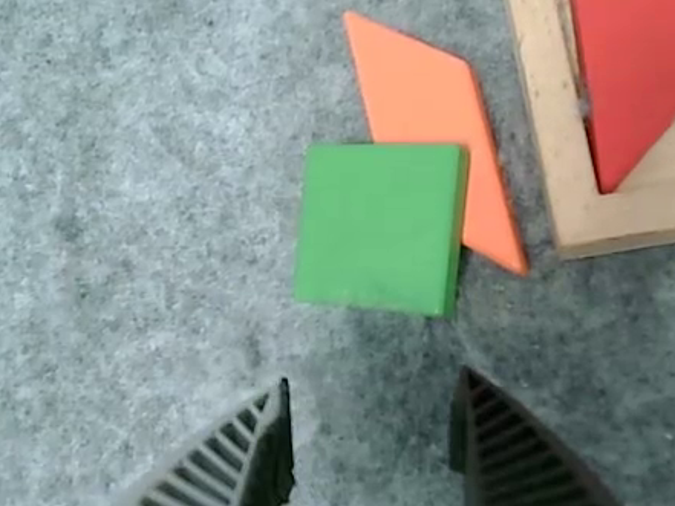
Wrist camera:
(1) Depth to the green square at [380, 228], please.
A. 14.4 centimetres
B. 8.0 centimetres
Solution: A. 14.4 centimetres
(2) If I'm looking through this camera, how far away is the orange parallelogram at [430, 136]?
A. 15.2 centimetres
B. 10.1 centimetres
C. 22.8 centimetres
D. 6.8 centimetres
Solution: A. 15.2 centimetres
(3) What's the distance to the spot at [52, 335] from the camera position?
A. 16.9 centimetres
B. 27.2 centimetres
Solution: A. 16.9 centimetres
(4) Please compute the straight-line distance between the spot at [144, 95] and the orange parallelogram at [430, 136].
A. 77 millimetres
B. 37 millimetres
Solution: A. 77 millimetres
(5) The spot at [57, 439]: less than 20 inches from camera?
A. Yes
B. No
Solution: A. Yes
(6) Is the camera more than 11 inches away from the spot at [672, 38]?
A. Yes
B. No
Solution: B. No
